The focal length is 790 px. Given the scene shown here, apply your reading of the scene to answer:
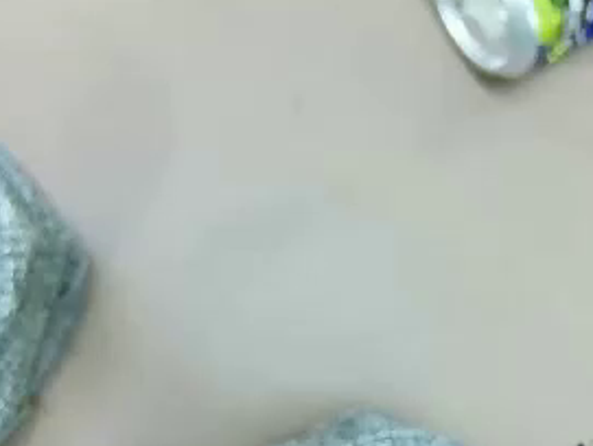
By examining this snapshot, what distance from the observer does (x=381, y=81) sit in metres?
0.269

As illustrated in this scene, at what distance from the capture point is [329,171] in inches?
10.28

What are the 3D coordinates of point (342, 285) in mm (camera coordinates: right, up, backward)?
(15, -20, -254)

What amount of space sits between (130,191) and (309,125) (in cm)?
6.2

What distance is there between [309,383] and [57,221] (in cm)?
9.3

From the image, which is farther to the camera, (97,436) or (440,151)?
(440,151)

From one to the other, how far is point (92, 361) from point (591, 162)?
184 millimetres

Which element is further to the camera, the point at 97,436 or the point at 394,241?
the point at 394,241

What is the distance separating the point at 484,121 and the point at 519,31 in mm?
39

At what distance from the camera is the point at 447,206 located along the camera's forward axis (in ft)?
0.864

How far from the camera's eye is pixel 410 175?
10.39 inches

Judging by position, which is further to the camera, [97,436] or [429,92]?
[429,92]

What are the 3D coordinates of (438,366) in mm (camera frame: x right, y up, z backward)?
(46, -46, -253)

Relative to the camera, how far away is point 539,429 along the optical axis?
0.252 metres

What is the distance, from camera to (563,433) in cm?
25.3

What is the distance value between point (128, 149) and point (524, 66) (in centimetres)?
13.1

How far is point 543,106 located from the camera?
0.274 metres

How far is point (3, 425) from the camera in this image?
0.672ft

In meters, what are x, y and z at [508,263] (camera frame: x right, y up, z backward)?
(0.071, -0.013, -0.262)

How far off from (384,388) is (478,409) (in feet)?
0.107

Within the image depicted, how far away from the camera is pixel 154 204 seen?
0.253 metres
